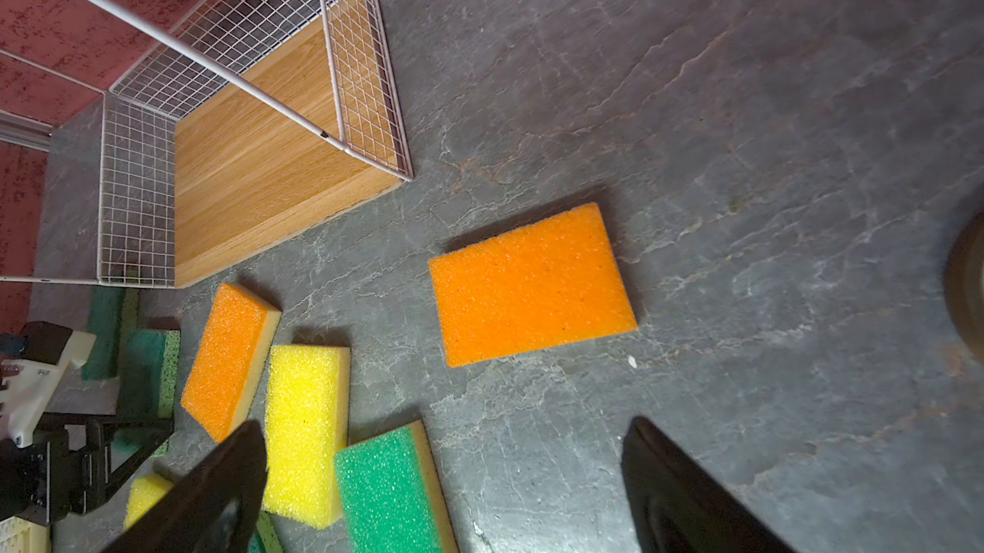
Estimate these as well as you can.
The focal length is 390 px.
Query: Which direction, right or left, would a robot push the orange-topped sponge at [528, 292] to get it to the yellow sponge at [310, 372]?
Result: Left
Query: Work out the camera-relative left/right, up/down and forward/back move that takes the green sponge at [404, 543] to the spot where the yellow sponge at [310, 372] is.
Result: Left 77 mm, up 82 mm and forward 53 mm
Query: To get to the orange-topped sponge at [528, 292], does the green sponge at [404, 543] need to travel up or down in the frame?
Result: Up
